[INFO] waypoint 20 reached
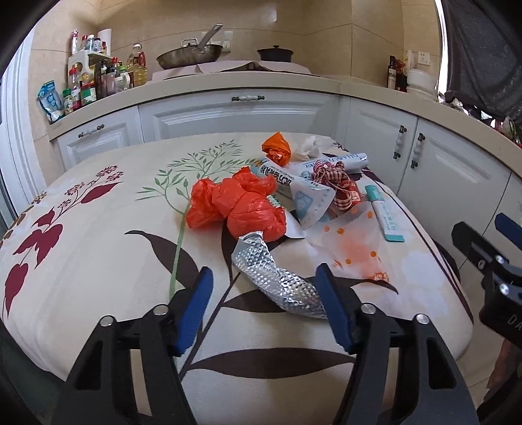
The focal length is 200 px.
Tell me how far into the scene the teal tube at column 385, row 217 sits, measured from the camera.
7.3 inches.

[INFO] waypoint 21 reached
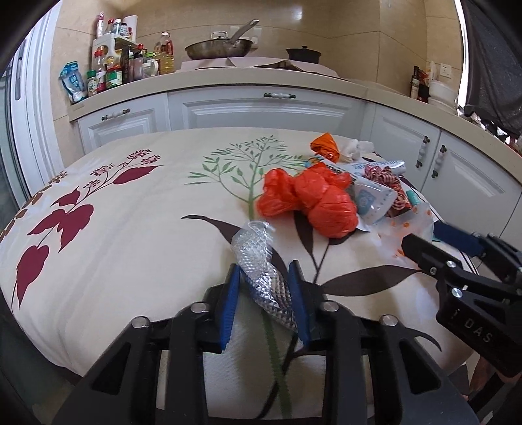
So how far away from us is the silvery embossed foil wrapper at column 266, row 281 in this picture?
4.5 inches.

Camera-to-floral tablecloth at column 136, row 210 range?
7.3 inches.

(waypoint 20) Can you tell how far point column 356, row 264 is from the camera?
5.7 inches.

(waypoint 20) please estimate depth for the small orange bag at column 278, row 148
10.9 inches.

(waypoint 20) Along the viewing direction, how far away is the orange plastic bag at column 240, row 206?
5.5 inches.

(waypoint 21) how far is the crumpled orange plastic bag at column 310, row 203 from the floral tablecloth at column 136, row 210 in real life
7.0 inches.

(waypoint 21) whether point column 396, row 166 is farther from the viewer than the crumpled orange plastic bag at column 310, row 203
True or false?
True.

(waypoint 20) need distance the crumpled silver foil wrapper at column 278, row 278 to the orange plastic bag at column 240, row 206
2.2 inches.

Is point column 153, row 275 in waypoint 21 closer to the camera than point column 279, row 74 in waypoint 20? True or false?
True.

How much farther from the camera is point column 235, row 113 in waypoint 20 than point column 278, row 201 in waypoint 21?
18.8 inches.

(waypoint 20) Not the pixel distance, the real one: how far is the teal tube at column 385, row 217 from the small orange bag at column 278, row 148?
6.8 inches.

